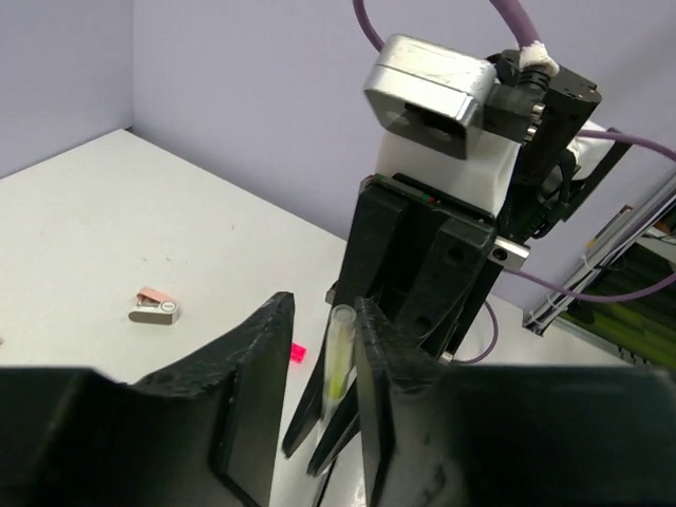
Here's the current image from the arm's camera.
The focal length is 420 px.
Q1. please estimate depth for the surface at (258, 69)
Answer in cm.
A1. 79cm.

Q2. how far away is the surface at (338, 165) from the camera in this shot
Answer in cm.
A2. 84cm.

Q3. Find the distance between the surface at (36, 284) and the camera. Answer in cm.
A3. 59cm.

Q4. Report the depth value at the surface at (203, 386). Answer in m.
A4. 0.07m.

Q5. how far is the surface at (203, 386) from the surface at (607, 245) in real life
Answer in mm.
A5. 832mm.

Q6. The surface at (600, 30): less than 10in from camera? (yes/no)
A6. No.

